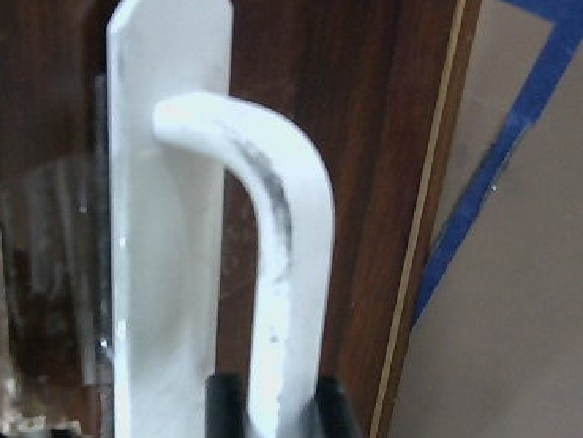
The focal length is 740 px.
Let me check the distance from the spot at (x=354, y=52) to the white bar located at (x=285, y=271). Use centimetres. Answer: 9.4
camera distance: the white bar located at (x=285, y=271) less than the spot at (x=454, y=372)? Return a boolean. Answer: True
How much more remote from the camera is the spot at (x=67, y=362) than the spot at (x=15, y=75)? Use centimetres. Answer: 2.5
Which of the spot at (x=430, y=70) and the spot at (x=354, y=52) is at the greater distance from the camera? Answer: spot at (x=430, y=70)
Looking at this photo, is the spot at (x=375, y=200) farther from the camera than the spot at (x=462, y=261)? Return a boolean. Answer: False
